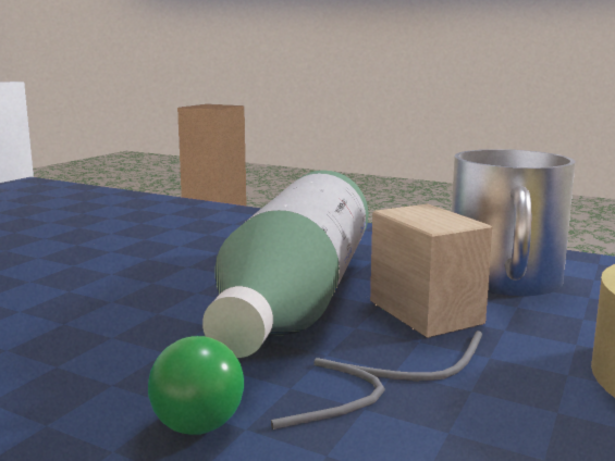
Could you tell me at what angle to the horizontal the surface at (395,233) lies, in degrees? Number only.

90

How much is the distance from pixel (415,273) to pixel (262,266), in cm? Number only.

9

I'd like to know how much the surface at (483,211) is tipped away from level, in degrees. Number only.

90

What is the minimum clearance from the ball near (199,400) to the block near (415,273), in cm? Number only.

12

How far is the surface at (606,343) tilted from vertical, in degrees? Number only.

0

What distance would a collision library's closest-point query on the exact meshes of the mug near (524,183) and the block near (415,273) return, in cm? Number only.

2

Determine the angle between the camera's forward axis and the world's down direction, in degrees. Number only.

74

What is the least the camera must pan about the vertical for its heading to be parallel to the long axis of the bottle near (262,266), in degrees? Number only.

13

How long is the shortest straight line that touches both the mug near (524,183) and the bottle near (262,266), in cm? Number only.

6

